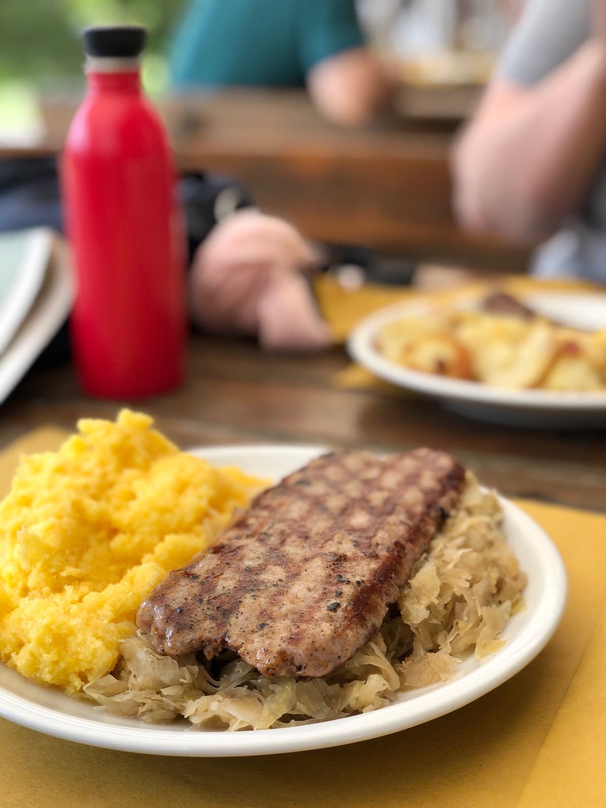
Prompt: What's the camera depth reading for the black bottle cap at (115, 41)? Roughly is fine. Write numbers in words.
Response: Eight hundred seventy-seven millimetres

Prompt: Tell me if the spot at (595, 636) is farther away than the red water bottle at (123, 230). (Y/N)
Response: N

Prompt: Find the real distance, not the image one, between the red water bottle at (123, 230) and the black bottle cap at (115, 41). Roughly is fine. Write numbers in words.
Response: One hundred twenty-five millimetres

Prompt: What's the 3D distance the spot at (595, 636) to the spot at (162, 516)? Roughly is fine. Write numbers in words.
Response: Two hundred twenty-six millimetres

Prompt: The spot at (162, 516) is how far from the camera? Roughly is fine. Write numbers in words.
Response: Six hundred seventy-two millimetres

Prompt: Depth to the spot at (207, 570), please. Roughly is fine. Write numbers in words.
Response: Six hundred twenty-nine millimetres

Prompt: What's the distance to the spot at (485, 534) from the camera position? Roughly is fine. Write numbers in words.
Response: Six hundred seventy-four millimetres

